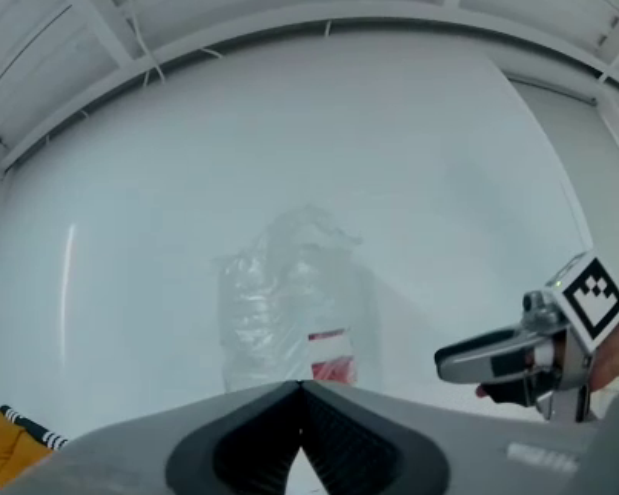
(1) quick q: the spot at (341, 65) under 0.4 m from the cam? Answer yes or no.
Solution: no
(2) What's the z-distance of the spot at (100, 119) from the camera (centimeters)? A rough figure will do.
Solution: 113 cm, roughly.
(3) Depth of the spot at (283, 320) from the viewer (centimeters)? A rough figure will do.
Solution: Around 32 cm.
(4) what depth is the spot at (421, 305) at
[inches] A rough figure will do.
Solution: Depth: 26 in.
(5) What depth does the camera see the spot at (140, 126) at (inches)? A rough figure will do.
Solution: Looks like 40 in.
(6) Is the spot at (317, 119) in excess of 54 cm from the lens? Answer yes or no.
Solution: yes
